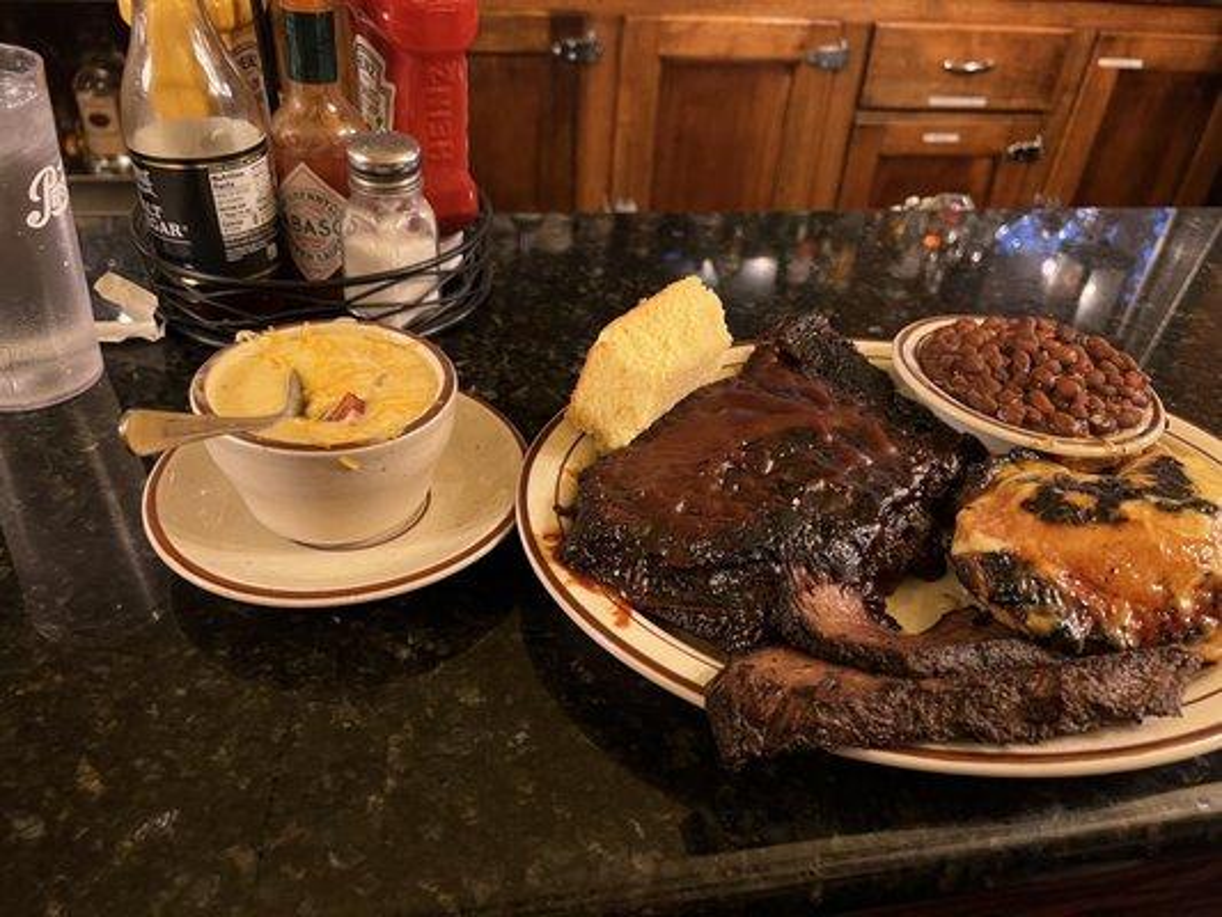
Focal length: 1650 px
### Compare the depth of the metal spoon and the bowl of baked beans. Which is farther? Reply in plain English.
The bowl of baked beans is the farther one.

### Compare the black wire condiment caddy with the salt shaker and say which is bigger. Reply in plain English.
The black wire condiment caddy.

### Give me the longest visible dimension of the white saucer. Reply in plain English.
5.8 inches, roughly.

### the salt shaker, width
Reply in plain English.
roughly 1.9 inches

### distance from the bowl of baked beans located at column 1030, row 386 to the salt shaker located at column 388, row 223? Reply in plain English.
Estimated: 12.7 inches.

### How long is the bowl of baked beans from one end to the other? Reply in plain English.
5.2 inches end to end.

### From where the camera stands, is the white saucer or the black wire condiment caddy closer? Reply in plain English.
That would be the white saucer.

